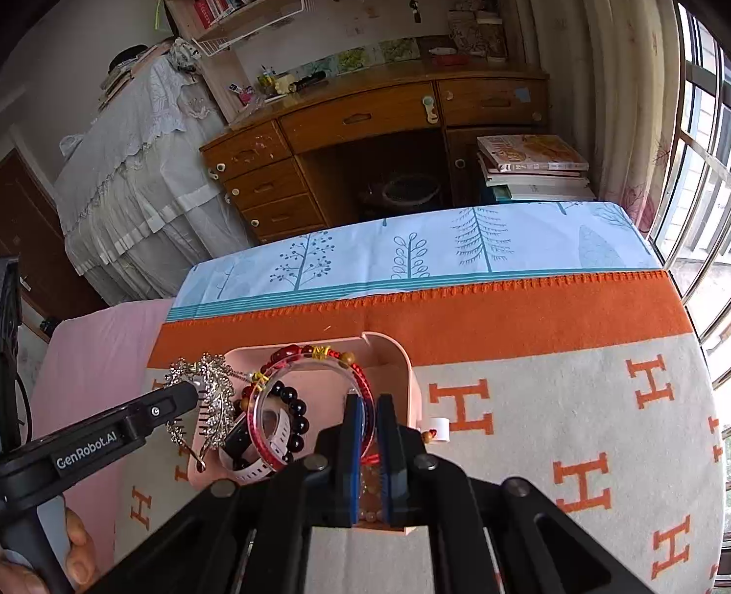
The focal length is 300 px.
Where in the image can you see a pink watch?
(264, 457)

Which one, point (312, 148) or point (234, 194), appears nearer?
point (312, 148)

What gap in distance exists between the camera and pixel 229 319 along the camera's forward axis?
336 mm

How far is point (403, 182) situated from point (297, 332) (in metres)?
1.072

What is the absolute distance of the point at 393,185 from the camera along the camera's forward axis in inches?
47.51

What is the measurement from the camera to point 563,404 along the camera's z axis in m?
0.176

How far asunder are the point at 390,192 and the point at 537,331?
106.0 centimetres

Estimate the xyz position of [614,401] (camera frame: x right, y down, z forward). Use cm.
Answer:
(19.3, 7.5, 16.1)

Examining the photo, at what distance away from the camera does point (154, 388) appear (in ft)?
1.008

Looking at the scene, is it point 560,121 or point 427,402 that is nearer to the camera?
point 427,402

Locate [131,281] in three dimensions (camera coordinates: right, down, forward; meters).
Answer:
(-1.328, -0.125, 1.328)

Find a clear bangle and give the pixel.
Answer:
(308,364)

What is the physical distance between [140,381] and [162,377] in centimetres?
32.1

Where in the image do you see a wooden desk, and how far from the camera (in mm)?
(366, 119), 796 mm

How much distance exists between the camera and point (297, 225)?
1175mm

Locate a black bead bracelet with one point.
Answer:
[296, 418]

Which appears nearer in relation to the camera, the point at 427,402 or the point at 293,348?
the point at 293,348

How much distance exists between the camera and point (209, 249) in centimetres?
116.0

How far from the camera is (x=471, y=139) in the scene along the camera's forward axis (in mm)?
781

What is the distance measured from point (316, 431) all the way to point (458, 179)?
91.9 cm

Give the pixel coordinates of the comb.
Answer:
(215, 398)

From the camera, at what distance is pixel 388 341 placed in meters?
0.201
